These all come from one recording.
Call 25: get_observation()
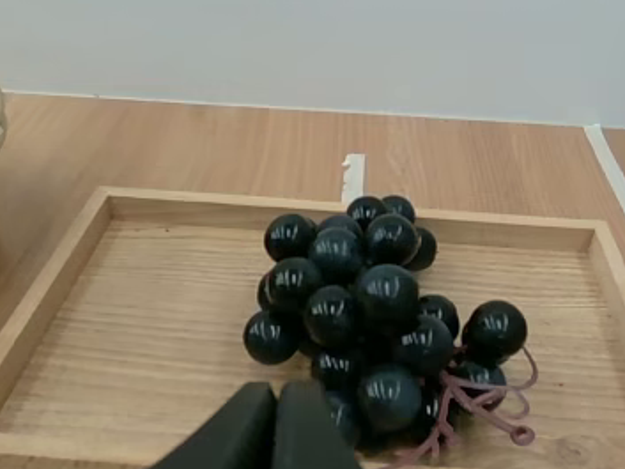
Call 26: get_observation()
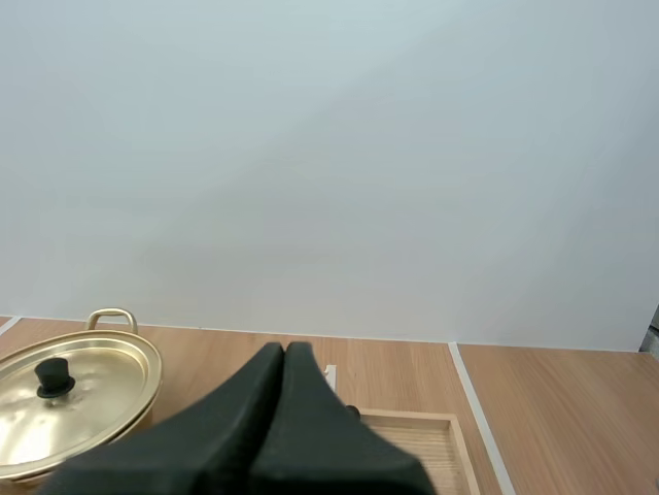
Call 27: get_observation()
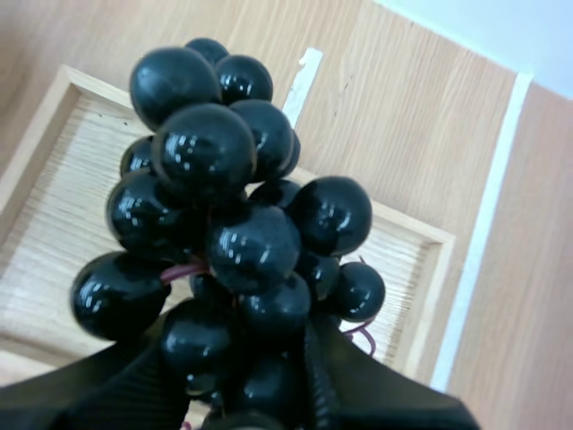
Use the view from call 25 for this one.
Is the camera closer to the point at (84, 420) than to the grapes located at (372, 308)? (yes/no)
No.
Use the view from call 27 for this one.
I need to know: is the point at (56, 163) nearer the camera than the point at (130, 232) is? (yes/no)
No.
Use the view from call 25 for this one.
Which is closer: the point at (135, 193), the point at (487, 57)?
The point at (135, 193).
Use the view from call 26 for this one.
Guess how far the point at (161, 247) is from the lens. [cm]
Roughly 51.3 centimetres.
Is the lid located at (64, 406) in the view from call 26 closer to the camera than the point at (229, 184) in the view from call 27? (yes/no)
No.
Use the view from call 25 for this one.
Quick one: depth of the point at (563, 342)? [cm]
Roughly 29.2 centimetres.
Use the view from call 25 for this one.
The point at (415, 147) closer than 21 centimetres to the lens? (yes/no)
No.
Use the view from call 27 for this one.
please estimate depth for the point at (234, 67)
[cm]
Roughly 10.1 centimetres.
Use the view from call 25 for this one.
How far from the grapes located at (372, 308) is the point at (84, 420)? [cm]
Roughly 11.9 centimetres.
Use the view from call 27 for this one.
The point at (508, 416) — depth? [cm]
Roughly 25.0 centimetres.
